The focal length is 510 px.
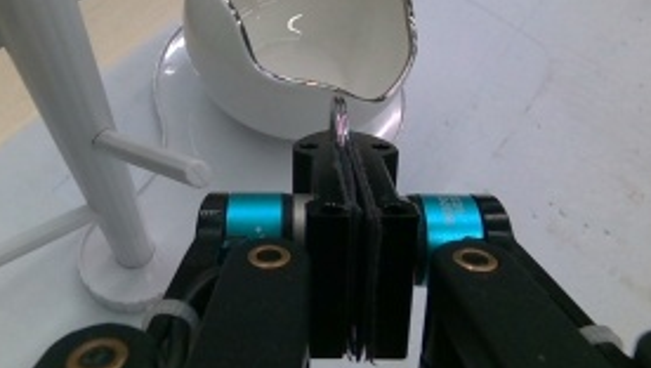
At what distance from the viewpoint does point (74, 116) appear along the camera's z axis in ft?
0.474

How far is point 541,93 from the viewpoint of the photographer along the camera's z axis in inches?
15.62

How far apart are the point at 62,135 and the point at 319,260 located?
108mm

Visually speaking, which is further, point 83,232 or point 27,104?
point 27,104

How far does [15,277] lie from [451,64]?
1.059 ft

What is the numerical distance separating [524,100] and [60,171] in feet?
1.068

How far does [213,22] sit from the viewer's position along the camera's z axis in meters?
0.240

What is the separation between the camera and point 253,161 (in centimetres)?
30.5

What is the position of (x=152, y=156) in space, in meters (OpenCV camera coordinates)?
(-0.048, -0.008, 0.139)

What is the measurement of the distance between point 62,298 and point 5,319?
0.091 feet

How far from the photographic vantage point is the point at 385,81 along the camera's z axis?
299 mm

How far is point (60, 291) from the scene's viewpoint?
262 mm

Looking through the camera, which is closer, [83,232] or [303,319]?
[303,319]

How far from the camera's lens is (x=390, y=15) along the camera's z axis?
0.313 meters

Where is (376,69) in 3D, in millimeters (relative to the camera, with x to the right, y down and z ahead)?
(31, -72, 320)

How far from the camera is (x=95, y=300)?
0.261 metres

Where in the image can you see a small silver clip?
[338, 119]

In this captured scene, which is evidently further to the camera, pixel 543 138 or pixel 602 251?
pixel 543 138
